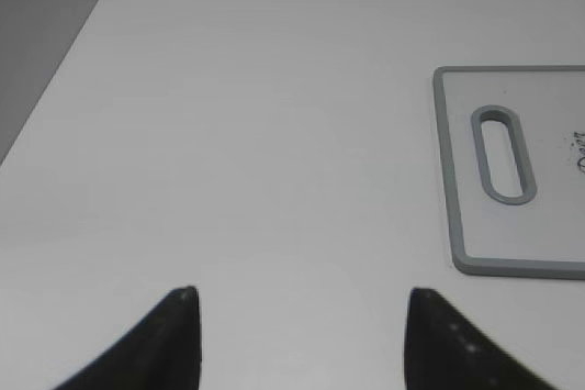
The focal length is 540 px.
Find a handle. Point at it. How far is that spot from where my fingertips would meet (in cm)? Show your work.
Where the fingertips would meet: pixel (301, 330), depth ≈ 12.0 cm
Handle: pixel (499, 113), depth ≈ 47.6 cm
Ahead = object depth − fingertip depth = 47.6 − 12.0 = 35.6 cm
Right of the fingertips ≈ 18.1 cm
Down from the fingertips ≈ -9.5 cm
Total distance = √(ahead² + right² + down²) = √(35.6² + 18.1² + (-9.5)²) = 41.1 cm
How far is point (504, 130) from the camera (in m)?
0.469
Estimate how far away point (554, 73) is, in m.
0.504
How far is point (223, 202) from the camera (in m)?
0.444
